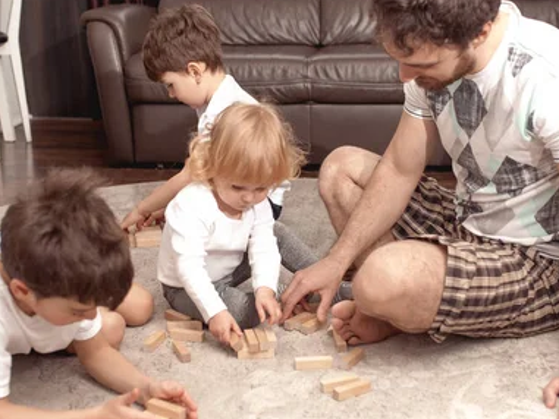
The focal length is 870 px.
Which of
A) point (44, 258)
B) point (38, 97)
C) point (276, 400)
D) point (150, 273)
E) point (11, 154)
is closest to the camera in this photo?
point (44, 258)

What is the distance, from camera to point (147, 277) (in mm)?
2515

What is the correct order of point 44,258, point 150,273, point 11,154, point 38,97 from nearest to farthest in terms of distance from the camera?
point 44,258, point 150,273, point 11,154, point 38,97

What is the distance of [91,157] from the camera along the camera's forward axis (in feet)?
13.6

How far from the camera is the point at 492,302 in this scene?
1.88 m

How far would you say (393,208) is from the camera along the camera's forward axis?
6.93 ft

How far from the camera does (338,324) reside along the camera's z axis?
2.07m

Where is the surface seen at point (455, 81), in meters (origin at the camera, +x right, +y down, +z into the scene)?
(0.38, -0.28, 1.87)

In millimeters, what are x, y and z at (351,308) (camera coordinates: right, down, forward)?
(171, 236, 2064)

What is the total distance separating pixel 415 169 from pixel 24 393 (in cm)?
102

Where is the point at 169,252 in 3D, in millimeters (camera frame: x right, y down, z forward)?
(-264, 104, 2105)

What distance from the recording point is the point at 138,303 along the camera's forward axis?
2.16m

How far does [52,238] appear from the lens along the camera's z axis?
1.46 m

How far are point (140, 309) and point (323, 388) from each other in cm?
55

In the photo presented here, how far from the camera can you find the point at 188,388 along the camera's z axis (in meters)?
1.89

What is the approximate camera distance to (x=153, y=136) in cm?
378

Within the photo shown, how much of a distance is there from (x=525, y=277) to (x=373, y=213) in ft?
1.32

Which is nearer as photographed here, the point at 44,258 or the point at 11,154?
the point at 44,258

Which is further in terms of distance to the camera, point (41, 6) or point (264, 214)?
point (41, 6)

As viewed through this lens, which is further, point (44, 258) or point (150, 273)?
point (150, 273)

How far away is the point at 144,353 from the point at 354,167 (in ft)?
2.33

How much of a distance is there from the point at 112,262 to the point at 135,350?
647 millimetres

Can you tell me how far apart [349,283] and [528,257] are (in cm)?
53
